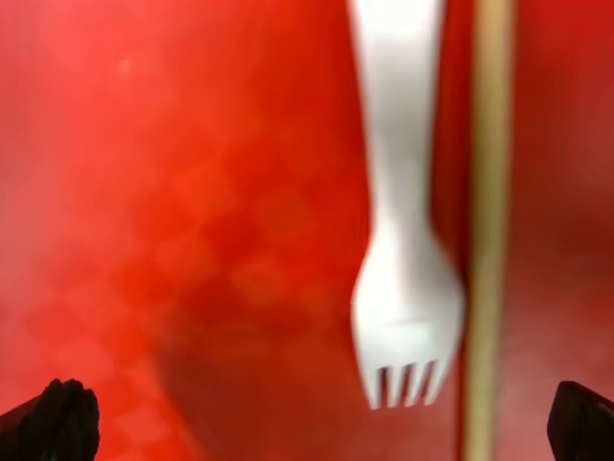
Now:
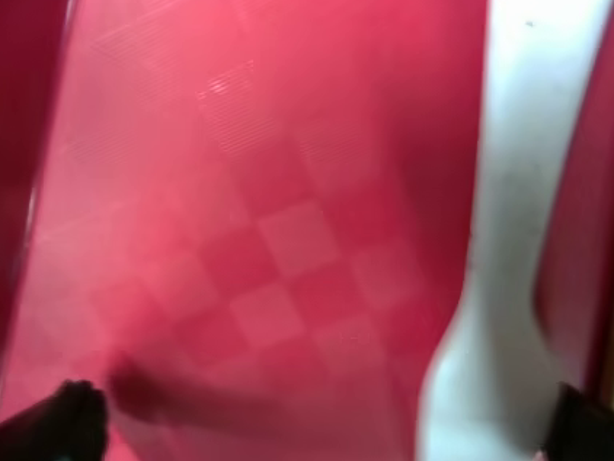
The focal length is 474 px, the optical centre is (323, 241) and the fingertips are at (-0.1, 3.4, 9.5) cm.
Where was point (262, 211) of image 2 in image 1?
[173, 171]
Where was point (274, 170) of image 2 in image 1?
[179, 135]
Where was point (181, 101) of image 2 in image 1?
[91, 84]
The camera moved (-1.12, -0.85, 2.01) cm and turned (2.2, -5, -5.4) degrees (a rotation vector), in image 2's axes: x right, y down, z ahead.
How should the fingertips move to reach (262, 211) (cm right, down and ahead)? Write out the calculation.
In image 1: (173, 171)
Lens distortion: small
Corrected for the turn = (173, 171) rotated by (-2.2, 5, 5.4) degrees = (224, 179)
Shift in x = 224 - 262 = -38 px
Pixels from centre = 224 - 323 = -99 px
Depth = (focal length * move right - pixels from centre * move ahead) / shift = (474 * (-1.12) - (-99) * 2.01) / (-38) = (-530.88 - (-198.99)) / (-38) = -331.89 / (-38) = 8.7 cm
Right of the camera = (x - centre x) * depth / focal length = (262 - 323) * 8.7 / 474 = -1.1 cm
Down from the camera = (y - centre y) * depth / focal length = (211 - 241) * 8.7 / 474 = -0.6 cm
From the fingertips = (right, down, depth) - fingertips = (-1.1, -0.6, 8.7) - (-0.1, 3.4, 9.5) = (-1.0, -4.0, -0.8) cm
Between the fingers? no
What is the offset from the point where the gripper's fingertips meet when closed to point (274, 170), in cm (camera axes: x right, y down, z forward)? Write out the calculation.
In image 1: (179, 135)
Lens distortion: small
Corrected for the turn = (179, 135) rotated by (-2.2, 5, 5.4) degrees = (233, 145)
Shift in x = 233 - 274 = -41 px
Pixels from centre = 233 - 323 = -90 px
Depth = (focal length * move right - pixels from centre * move ahead) / shift = (474 * (-1.12) - (-90) * 2.01) / (-41) = (-530.88 - (-180.9)) / (-41) = -349.98 / (-41) = 8.5 cm
Right of the camera = (x - centre x) * depth / focal length = (274 - 323) * 8.5 / 474 = -0.9 cm
Down from the camera = (y - centre y) * depth / focal length = (170 - 241) * 8.5 / 474 = -1.3 cm
From the fingertips = (right, down, depth) - fingertips = (-0.9, -1.3, 8.5) - (-0.1, 3.4, 9.5) = (-0.8, -4.7, -1.0) cm
Between the fingers? no
